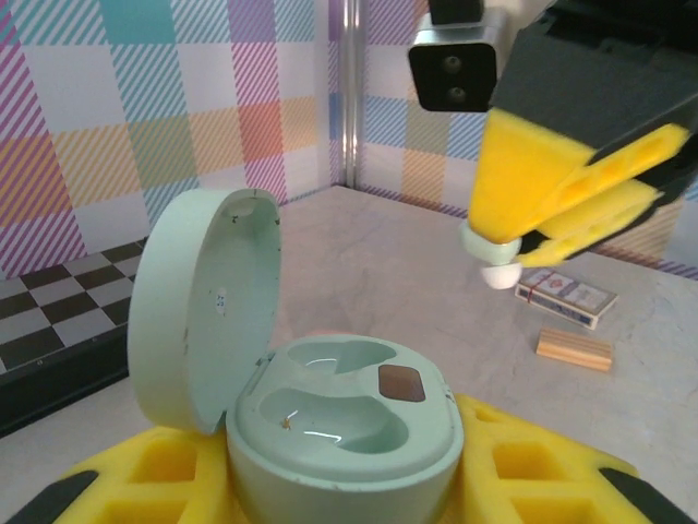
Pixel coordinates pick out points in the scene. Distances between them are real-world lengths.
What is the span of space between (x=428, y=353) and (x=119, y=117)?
46.0cm

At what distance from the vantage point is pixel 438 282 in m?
0.517

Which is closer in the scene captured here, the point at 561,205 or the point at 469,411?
the point at 469,411

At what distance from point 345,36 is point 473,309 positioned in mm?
566

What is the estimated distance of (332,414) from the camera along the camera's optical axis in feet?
0.230

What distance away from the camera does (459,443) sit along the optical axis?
2.52 inches

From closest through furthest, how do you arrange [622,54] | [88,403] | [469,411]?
1. [469,411]
2. [622,54]
3. [88,403]

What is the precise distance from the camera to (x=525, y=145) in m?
0.125

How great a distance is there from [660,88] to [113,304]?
0.420 metres

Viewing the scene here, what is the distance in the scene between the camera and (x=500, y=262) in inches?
5.62

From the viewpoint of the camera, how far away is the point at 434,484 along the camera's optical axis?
0.058 metres

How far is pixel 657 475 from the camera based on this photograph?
0.950ft

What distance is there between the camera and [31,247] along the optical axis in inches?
19.24

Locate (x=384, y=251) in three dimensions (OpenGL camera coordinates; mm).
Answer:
(57, 16, -590)

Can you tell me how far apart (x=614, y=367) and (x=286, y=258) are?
0.385m

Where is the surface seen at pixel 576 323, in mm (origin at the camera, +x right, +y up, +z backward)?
(242, -62, -441)

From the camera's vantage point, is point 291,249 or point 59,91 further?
point 291,249

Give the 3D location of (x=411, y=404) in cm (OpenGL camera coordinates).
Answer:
(1.2, -2.4, -7.2)

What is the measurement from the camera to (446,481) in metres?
0.061

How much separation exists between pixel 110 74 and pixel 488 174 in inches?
20.71

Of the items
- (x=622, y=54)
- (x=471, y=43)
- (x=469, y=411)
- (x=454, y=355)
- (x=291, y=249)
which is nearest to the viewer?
(x=469, y=411)

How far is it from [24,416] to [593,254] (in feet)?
2.148
